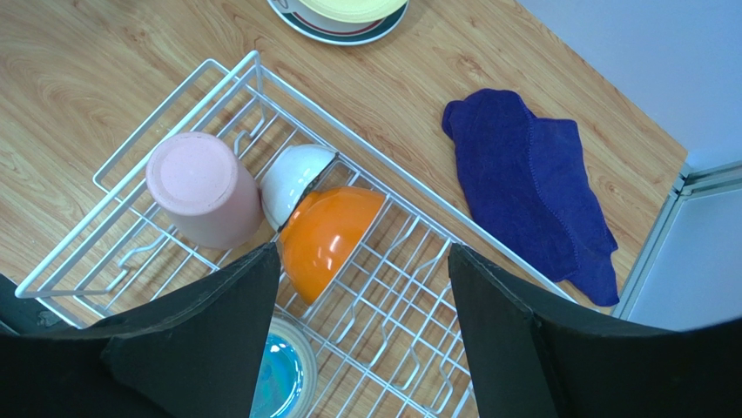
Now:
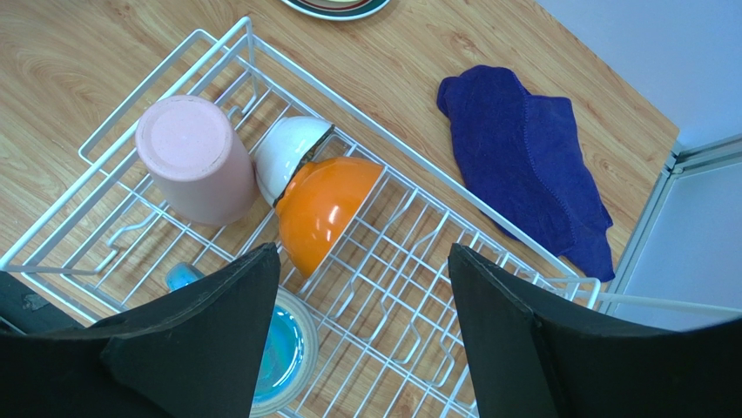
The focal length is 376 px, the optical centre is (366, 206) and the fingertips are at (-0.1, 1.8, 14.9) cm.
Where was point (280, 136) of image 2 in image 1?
[285, 165]
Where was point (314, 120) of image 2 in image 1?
[318, 149]
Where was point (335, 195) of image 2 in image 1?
[337, 225]
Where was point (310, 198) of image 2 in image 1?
[313, 228]
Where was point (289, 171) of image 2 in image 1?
[293, 201]
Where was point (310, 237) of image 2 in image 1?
[311, 264]
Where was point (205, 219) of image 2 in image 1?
[211, 244]
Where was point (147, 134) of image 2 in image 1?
[157, 170]
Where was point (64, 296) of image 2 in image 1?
[76, 319]
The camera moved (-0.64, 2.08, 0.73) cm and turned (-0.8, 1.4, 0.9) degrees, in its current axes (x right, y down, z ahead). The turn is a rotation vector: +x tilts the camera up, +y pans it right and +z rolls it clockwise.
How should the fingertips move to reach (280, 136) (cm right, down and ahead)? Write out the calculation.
In image 1: (285, 165)
Lens distortion: small
Without the rotation = (285, 165) rotated by (0.8, -1.4, -0.9) degrees = (275, 161)
Disparity in y = 161 − 136 = 25 px
Pixels from centre = 161 − 206 = -45 px
Depth = (focal length × move down − pixels from centre × move ahead) ÷ disparity = (376 × 2.08 − (-45) × 0.73) ÷ 25 = (782.08 − (-32.85)) ÷ 25 = 814.93 ÷ 25 = 32.6 cm
Right of the camera = (x − centre x) × depth ÷ focal length = (280 − 366) × 32.6 ÷ 376 = -7.5 cm
Down from the camera = (y − centre y) × depth ÷ focal length = (136 − 206) × 32.6 ÷ 376 = -6.1 cm
Offset = (right, down, depth) − fingertips = (-7.5, -6.1, 32.6) − (-0.1, 1.8, 14.9) = (-7.4, -7.9, 17.7) cm
Between the fingers? no
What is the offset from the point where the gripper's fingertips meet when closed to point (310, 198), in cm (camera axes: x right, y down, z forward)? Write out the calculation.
In image 1: (313, 228)
Lens distortion: small
Without the rotation = (313, 228) rotated by (0.8, -1.4, -0.9) degrees = (304, 224)
Disparity in y = 224 − 198 = 26 px
Pixels from centre = 224 − 206 = 18 px
Depth = (focal length × move down − pixels from centre × move ahead) ÷ disparity = (376 × 2.08 − 18 × 0.73) ÷ 26 = (782.08 − 13.14) ÷ 26 = 768.94 ÷ 26 = 29.6 cm
Right of the camera = (x − centre x) × depth ÷ focal length = (310 − 366) × 29.6 ÷ 376 = -4.4 cm
Down from the camera = (y − centre y) × depth ÷ focal length = (198 − 206) × 29.6 ÷ 376 = -0.6 cm
Offset = (right, down, depth) − fingertips = (-4.4, -0.6, 29.6) − (-0.1, 1.8, 14.9) = (-4.3, -2.4, 14.7) cm
Between the fingers? no
